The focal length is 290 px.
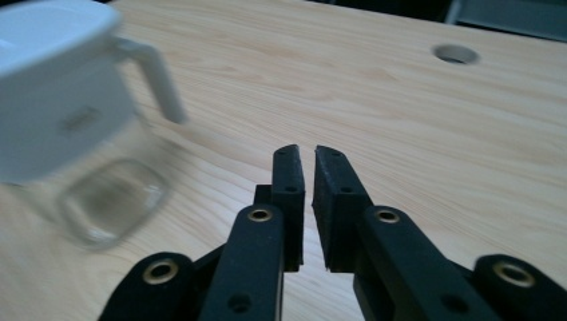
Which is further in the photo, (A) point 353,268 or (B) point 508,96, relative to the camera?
(B) point 508,96

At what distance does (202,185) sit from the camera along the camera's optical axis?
0.218 m

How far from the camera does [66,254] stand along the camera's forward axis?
0.602 feet

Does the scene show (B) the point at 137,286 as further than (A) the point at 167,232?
No

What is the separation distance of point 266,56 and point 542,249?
302 millimetres

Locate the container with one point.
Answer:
(80, 126)

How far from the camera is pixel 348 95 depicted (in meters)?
0.288

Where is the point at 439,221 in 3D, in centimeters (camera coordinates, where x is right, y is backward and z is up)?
(10.4, -19.2, -4.1)

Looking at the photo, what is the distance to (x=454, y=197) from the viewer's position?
0.673 feet

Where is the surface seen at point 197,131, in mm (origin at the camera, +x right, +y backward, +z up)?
(-76, -258, 25)

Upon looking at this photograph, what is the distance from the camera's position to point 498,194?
20.5cm

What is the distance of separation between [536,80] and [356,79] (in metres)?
0.186

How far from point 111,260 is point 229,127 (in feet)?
0.443

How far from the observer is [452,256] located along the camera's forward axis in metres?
0.176

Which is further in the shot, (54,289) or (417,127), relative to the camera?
(417,127)

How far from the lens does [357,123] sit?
25.9 centimetres

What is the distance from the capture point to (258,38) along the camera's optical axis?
1.243ft

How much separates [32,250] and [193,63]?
236 millimetres
